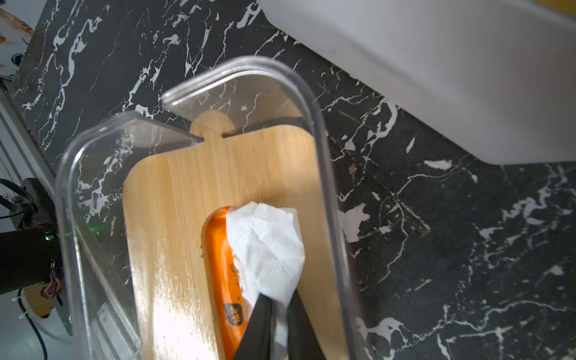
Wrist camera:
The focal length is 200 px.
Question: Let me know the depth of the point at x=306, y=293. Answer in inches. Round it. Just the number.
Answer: 4

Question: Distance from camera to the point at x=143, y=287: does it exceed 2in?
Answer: Yes.

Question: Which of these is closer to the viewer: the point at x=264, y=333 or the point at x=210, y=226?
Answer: point at x=264, y=333

